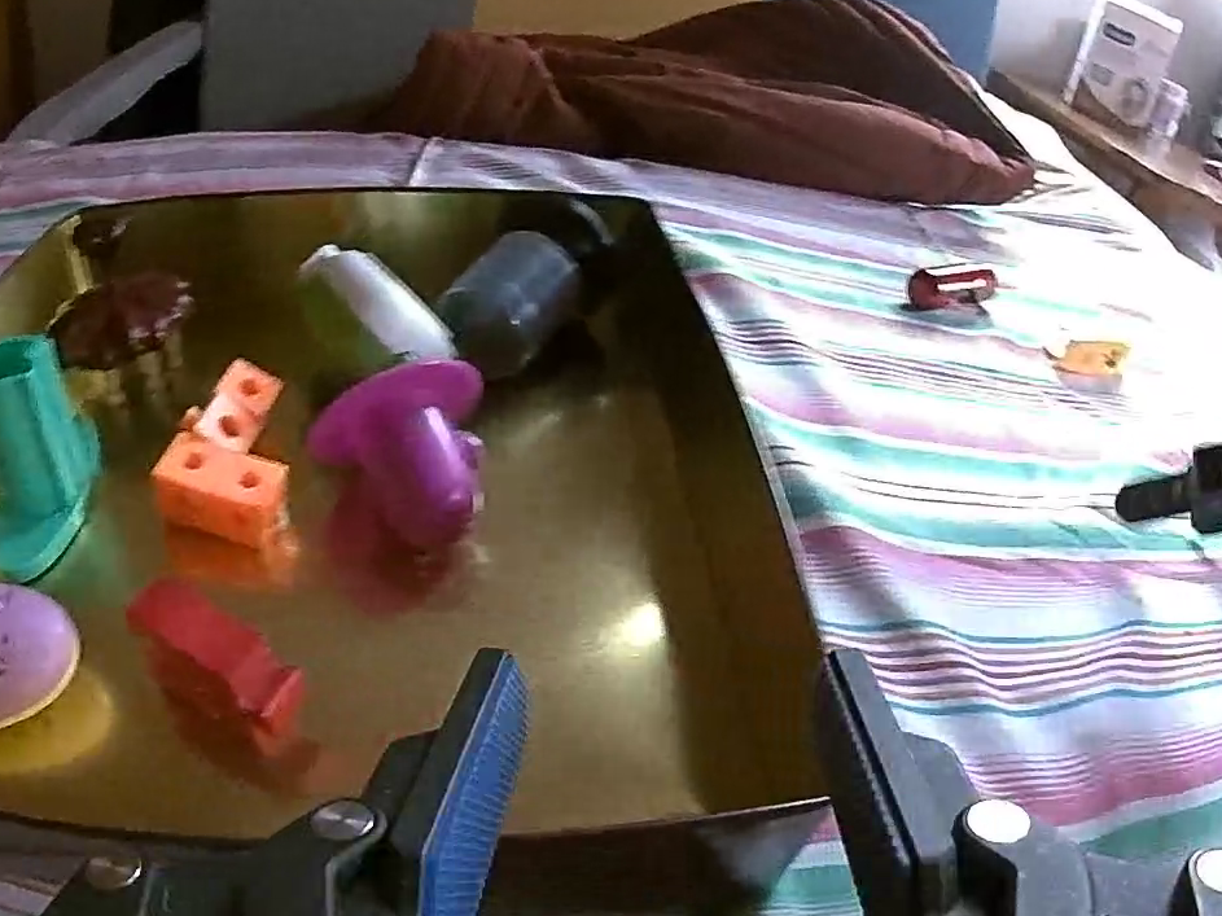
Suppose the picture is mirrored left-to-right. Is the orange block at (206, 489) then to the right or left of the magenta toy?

Right

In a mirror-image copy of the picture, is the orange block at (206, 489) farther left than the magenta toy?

No

